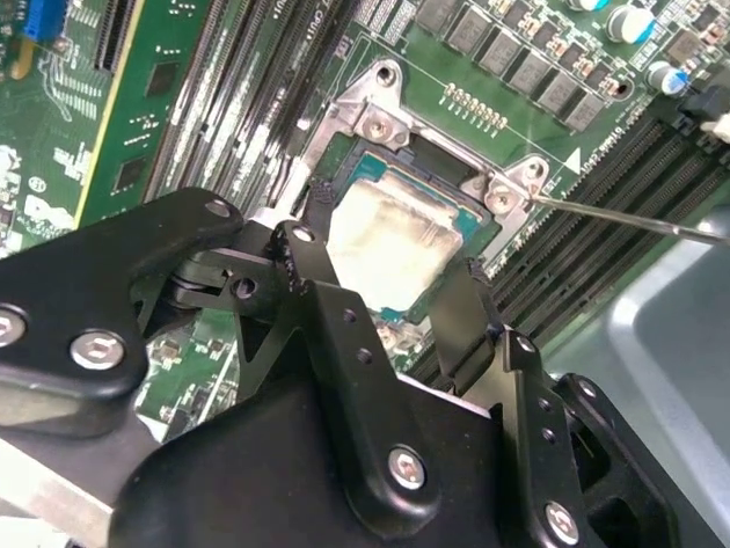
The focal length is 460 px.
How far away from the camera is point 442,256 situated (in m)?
0.157

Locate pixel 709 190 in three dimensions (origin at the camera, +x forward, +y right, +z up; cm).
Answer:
(14.9, 11.2, 2.7)

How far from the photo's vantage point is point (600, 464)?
0.097 metres

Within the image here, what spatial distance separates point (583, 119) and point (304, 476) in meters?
0.123

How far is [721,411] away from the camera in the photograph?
132 mm

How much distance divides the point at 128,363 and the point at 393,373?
1.61 inches

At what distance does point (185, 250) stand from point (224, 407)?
5.42 inches

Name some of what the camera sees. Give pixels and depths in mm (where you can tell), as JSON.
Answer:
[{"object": "thin wire locking lever", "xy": [636, 219]}, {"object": "cpu", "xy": [391, 239], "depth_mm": 152}]

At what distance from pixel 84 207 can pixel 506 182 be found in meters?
0.121

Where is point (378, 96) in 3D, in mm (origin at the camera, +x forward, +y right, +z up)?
(132, 4, 51)

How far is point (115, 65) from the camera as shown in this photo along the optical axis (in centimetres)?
12.0

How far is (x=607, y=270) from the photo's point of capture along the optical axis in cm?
16.8

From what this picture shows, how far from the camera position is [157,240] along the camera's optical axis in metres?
0.084

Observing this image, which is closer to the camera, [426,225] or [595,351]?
[426,225]

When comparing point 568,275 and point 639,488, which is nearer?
point 639,488

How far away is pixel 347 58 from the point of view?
0.128 meters

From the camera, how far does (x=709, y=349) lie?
0.142 meters

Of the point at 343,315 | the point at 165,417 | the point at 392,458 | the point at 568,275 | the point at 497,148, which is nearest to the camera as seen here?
the point at 392,458
